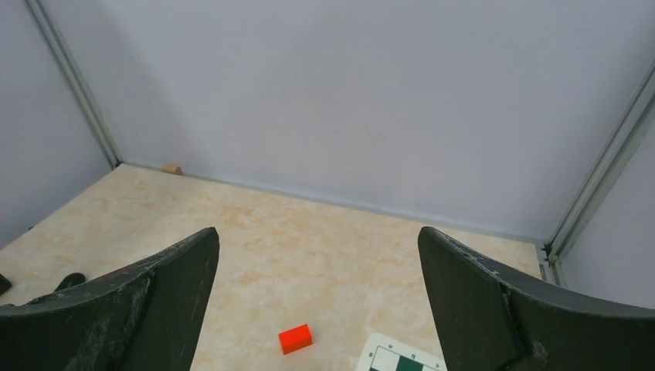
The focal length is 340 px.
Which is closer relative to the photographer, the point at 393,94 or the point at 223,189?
the point at 393,94

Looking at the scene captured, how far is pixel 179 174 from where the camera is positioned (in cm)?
96.4

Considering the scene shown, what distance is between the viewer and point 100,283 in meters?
0.084

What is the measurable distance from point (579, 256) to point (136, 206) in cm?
98.4

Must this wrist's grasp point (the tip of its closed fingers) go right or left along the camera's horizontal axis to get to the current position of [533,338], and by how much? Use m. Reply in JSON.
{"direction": "right", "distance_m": 0.047}

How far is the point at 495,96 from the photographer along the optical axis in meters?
0.588

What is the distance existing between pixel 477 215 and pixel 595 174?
22.9 cm

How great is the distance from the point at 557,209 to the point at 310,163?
0.541m

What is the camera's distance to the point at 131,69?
80.1 centimetres

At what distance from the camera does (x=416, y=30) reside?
1.848 feet

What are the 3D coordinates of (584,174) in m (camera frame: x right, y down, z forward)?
(0.483, -0.025, 0.622)

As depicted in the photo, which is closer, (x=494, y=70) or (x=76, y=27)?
(x=494, y=70)

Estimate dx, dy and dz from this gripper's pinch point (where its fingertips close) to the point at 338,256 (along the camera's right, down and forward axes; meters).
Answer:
(0.027, 0.121, 0.545)

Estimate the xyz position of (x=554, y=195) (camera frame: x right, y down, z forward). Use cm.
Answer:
(45.6, 1.5, 66.6)

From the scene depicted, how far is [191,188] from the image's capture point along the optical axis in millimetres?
882

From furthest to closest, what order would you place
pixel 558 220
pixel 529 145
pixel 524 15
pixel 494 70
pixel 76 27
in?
pixel 76 27 → pixel 558 220 → pixel 529 145 → pixel 494 70 → pixel 524 15

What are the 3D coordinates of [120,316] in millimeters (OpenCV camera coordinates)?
(-47, 29, 76)

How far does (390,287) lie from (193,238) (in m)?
0.564

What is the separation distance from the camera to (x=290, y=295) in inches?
24.45

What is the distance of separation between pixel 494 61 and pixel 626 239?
0.347 metres

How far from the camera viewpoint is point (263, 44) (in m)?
0.662

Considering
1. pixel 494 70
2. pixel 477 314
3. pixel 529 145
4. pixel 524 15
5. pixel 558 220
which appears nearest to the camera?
pixel 477 314

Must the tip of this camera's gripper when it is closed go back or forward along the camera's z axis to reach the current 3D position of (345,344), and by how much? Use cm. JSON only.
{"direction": "forward", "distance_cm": 39.9}

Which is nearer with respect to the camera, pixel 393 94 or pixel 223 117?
pixel 393 94

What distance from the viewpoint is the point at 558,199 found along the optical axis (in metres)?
0.667

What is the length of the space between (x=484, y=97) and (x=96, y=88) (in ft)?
3.100

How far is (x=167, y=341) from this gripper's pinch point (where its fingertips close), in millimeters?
71
